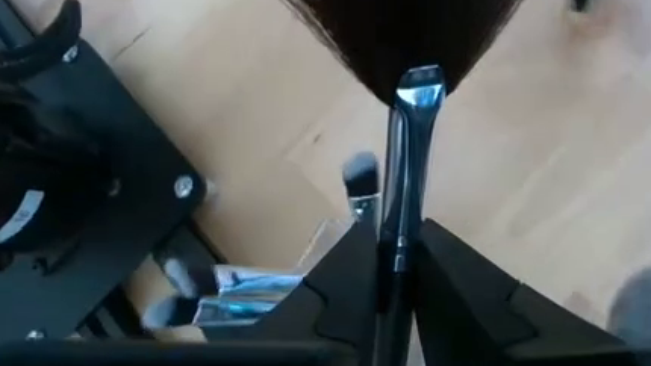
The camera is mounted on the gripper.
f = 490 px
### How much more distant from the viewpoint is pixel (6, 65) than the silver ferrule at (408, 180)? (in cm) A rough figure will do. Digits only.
16

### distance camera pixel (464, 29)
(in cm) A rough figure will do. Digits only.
9

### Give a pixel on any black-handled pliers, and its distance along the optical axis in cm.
Not in the image

